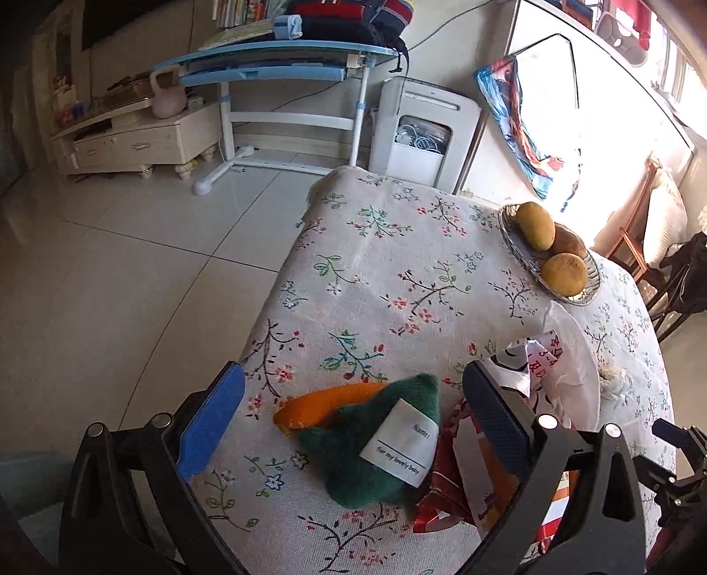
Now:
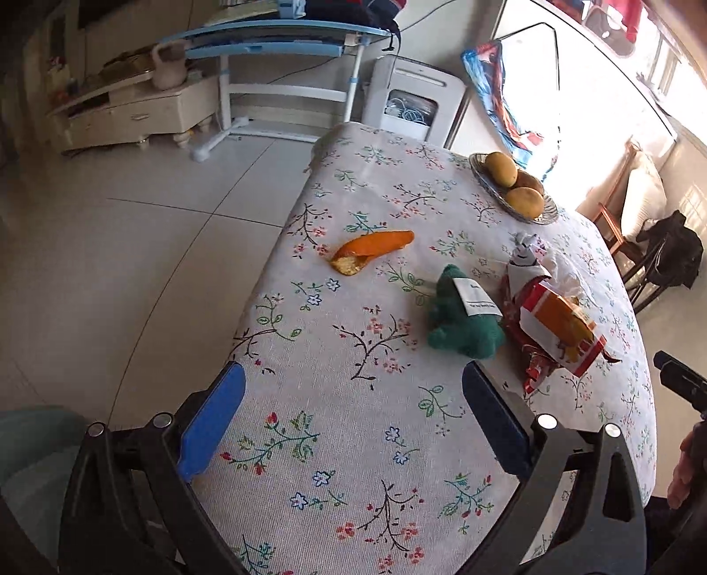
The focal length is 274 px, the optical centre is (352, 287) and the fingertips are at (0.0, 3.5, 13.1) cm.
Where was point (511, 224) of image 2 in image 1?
[548, 312]
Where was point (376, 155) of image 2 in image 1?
[377, 222]
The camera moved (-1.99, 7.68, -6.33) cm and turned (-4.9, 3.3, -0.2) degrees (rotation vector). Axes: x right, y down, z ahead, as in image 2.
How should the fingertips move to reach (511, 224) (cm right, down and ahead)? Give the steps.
Same point in image 1: (548, 312)
Lens distortion: too large to triangulate
Depth ≈ 27.4 cm
Right of the camera ≈ 18.6 cm
Down from the camera ≈ -7.4 cm
From the fingertips = (right, down, depth) - fingertips = (18.6, -7.4, 27.4) - (0.0, 3.5, 13.1) = (18.6, -10.9, 14.3) cm
Would closing now pinch that exact spot? no
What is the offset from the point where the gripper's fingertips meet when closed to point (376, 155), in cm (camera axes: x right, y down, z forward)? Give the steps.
Same point in image 1: (377, 222)
Lens distortion: too large to triangulate
Depth ≈ 29.1 cm
Right of the camera ≈ 2.9 cm
Down from the camera ≈ -15.4 cm
From the fingertips = (right, down, depth) - fingertips = (2.9, -15.4, 29.1) - (0.0, 3.5, 13.1) = (2.9, -18.9, 16.0) cm
Would closing now pinch that exact spot? no
